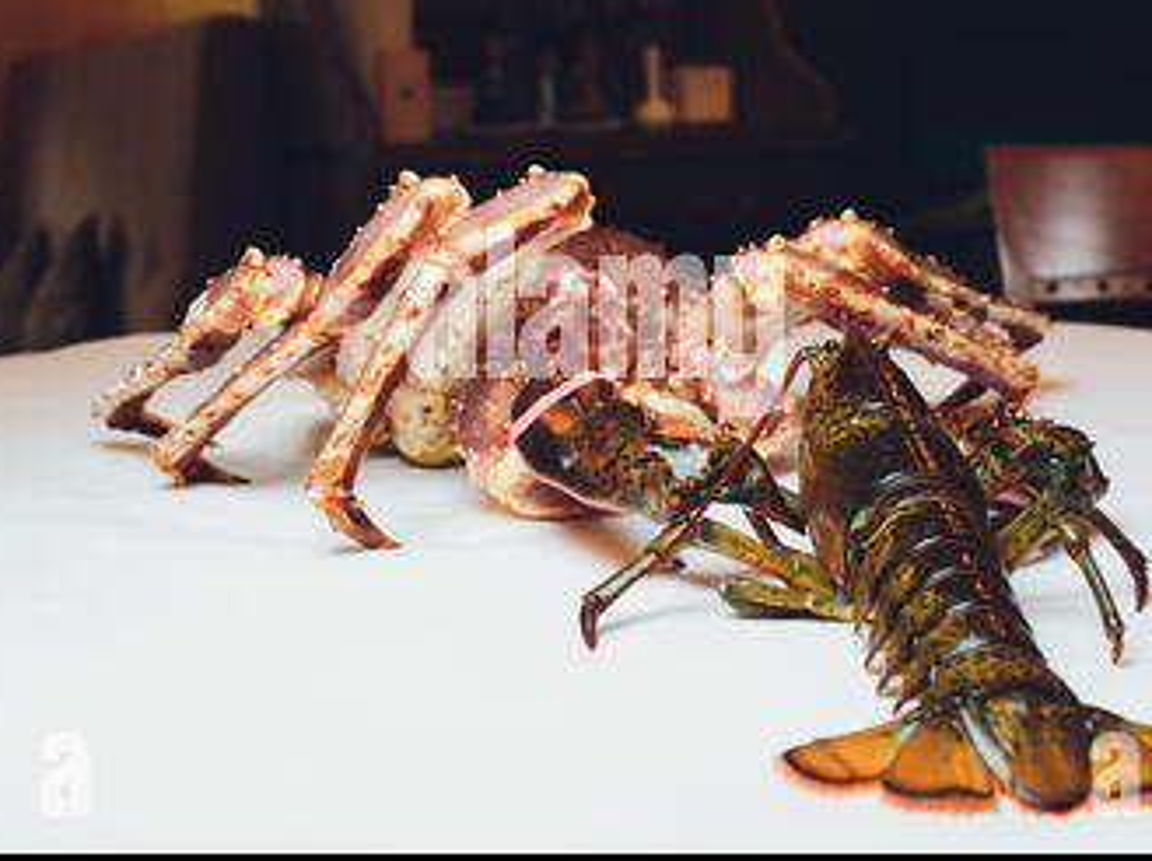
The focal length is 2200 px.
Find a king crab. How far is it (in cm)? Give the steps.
Pixel: (509, 253)
Edges: (96, 407), (1041, 316)
Size in pixels = √((1041 − 96)² + (407 − 316)²) = 949 px
Physical size ≈ 45.9 cm
Distance from the camera = focal length × physical size / size in pixels = 2200 × 45.9 / 949 = 106.4 cm
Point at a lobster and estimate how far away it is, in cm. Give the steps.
Pixel: (943, 617)
Edges: (789, 372), (1076, 806)
Size in pixels = √((1076 − 789)² + (806 − 372)²) = 520 px
Physical size ≈ 18.5 cm
Distance from the camera = focal length × physical size / size in pixels = 2200 × 18.5 / 520 = 78.3 cm
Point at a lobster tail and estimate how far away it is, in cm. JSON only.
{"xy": [1020, 757], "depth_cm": 71.3}
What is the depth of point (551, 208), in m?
0.998
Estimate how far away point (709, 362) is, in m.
1.071
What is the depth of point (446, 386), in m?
1.058
